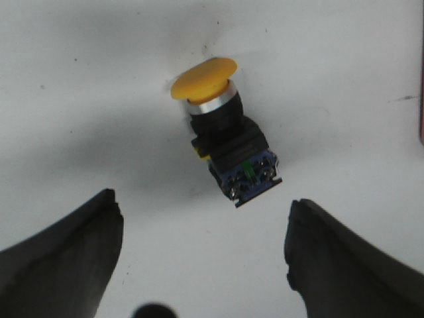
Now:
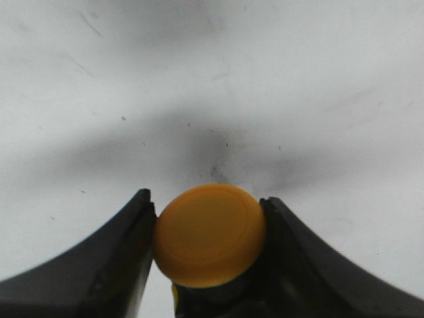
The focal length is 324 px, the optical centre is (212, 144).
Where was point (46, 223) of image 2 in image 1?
[46, 95]
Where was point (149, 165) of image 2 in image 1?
[148, 40]
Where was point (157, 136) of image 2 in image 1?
[156, 9]
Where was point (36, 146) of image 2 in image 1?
[39, 10]
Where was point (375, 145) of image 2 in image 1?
[350, 35]
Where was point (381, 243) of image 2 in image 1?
[355, 133]
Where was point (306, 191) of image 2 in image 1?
[291, 77]
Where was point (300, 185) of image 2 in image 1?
[285, 71]
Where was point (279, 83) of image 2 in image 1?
out of view
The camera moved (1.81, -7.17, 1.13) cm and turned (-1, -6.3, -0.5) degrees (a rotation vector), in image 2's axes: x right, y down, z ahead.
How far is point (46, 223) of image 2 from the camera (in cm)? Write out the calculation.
Same point in image 1: (46, 95)
Lens distortion: small
Corrected for the turn = (46, 95) rotated by (1, 6.3, 0.5) degrees = (89, 90)
Parallax in y = 90 − 223 = -133 px
Pixels from centre = 90 − 144 = -54 px
Depth = (focal length × move down − pixels from centre × move ahead) ÷ parallax = (324 × (-7.17) − (-54) × 1.13) ÷ (-133) = (-2323.08 − (-61.02)) ÷ (-133) = -2262.06 ÷ (-133) = 17.0 cm
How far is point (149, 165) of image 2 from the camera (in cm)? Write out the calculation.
Same point in image 1: (148, 40)
Lens distortion: small
Corrected for the turn = (148, 40) rotated by (1, 6.3, 0.5) degrees = (185, 35)
Parallax in y = 35 − 165 = -130 px
Pixels from centre = 35 − 144 = -109 px
Depth = (focal length × move down − pixels from centre × move ahead) ÷ parallax = (324 × (-7.17) − (-109) × 1.13) ÷ (-130) = (-2323.08 − (-123.17)) ÷ (-130) = -2199.91 ÷ (-130) = 16.9 cm
